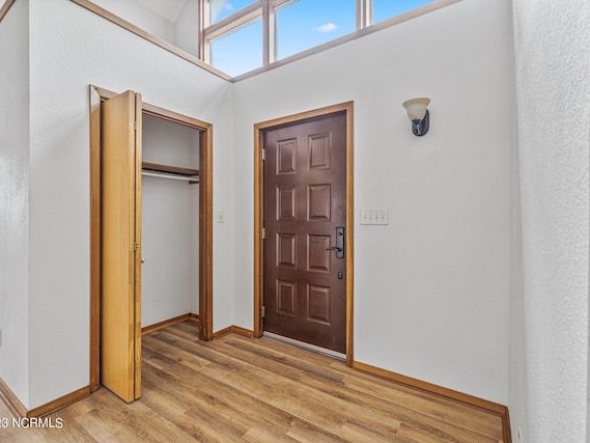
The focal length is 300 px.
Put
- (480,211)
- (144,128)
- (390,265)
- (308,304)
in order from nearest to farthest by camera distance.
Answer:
(480,211), (390,265), (308,304), (144,128)

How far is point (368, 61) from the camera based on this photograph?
2314 mm

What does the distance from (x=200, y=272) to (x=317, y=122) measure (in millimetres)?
1817

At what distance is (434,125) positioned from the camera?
80.0 inches

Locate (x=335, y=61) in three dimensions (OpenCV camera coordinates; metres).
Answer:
(0.34, -1.33, 2.48)

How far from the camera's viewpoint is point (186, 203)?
359 centimetres

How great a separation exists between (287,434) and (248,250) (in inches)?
66.7

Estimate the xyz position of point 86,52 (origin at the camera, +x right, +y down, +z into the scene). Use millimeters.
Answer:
(-1433, -1163, 2092)

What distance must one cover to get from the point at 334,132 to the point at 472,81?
1.04 meters

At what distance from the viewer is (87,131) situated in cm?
209

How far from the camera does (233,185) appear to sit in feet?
10.4

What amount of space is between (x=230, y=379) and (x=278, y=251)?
1.15m

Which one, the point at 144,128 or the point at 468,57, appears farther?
the point at 144,128

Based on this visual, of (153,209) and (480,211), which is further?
(153,209)

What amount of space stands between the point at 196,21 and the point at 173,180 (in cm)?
207

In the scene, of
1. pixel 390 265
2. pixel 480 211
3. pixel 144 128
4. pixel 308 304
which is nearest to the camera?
pixel 480 211

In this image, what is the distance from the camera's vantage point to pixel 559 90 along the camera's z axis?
514mm

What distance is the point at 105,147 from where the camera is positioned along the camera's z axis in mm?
2137

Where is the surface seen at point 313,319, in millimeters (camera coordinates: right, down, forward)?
(170, 882, 2702)

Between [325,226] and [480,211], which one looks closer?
[480,211]

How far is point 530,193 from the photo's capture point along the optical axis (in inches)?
35.4

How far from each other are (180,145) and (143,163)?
599mm

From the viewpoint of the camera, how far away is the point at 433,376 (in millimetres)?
2052
